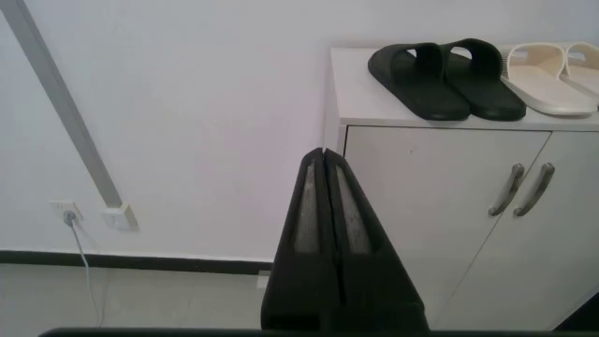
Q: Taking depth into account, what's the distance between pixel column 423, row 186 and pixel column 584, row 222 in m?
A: 0.254 m
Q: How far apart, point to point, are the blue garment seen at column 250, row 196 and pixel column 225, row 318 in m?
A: not in frame
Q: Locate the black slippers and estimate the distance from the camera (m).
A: column 447, row 79, 0.369 m
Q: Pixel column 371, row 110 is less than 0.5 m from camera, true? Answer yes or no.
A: yes
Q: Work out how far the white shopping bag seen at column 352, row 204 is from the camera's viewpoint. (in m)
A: not in view
